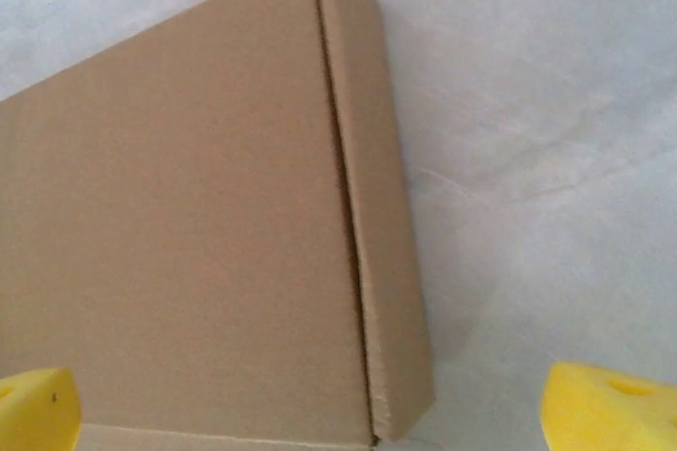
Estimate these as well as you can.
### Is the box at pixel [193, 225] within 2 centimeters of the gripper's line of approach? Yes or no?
no

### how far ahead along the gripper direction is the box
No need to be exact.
8 centimeters

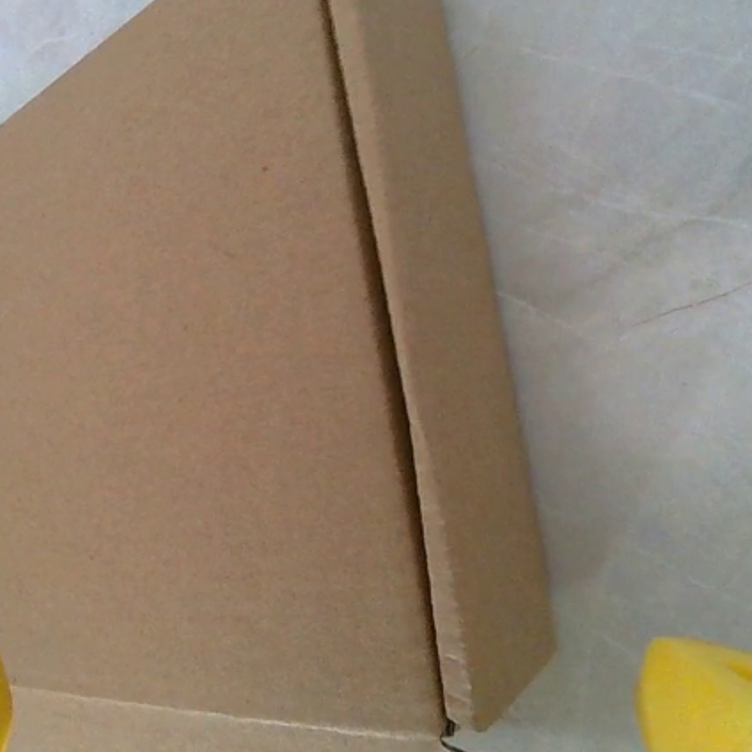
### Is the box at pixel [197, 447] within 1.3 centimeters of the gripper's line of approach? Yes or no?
no

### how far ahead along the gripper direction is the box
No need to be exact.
5 centimeters

